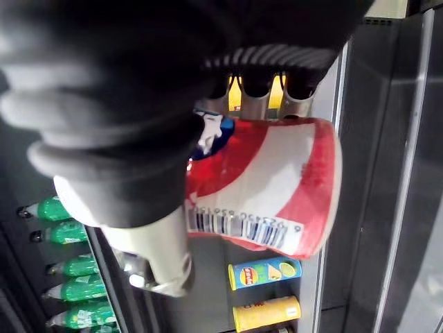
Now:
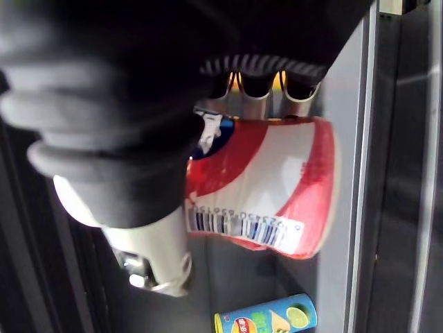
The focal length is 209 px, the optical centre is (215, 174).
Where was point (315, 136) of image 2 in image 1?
on the gripper
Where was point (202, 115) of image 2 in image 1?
on the gripper
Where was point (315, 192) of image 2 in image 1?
moved
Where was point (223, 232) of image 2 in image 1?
on the gripper
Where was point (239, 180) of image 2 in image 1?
moved
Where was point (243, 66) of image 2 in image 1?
on the gripper
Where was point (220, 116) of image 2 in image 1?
on the gripper
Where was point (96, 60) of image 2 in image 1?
on the gripper
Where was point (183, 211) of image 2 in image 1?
on the gripper
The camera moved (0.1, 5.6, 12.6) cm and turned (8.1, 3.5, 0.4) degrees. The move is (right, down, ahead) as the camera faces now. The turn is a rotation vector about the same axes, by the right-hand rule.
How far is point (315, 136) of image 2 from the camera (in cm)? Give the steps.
In image 1: it moves with the camera, so can't triangulate
Depth ≈ 8.7 cm
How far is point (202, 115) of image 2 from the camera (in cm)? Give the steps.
In image 1: it moves with the camera, so can't triangulate
Depth ≈ 10.1 cm
